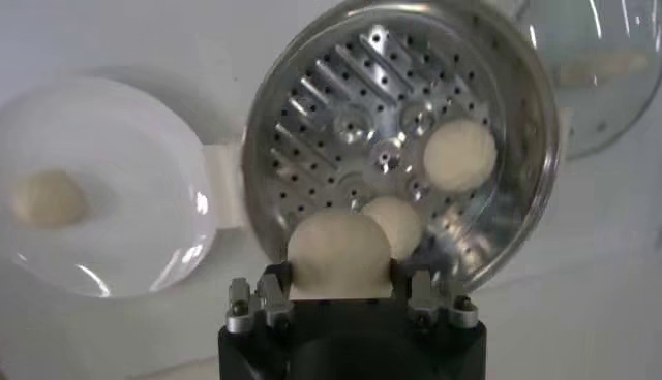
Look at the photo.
**The point at (7, 188) or the point at (611, 324), which one's closer? Tell me briefly.**
the point at (7, 188)

**When you look at this picture and think about how far things are from the camera, which would you say is nearer, the point at (119, 323) or the point at (194, 122)? Answer in a sentence.**
The point at (194, 122) is the nearer one.

**Estimate, in the real 3D scene, the distance from the point at (611, 324) to the point at (523, 89). Answer in a sentence.**
It's about 67.0 centimeters.

**Determine whether the point at (523, 89) is positioned at a distance of less than 10 centimeters from the camera.**
nope

**distance from camera to the point at (273, 213)? Tell me briefly.**
Roughly 36.8 centimeters from the viewpoint.

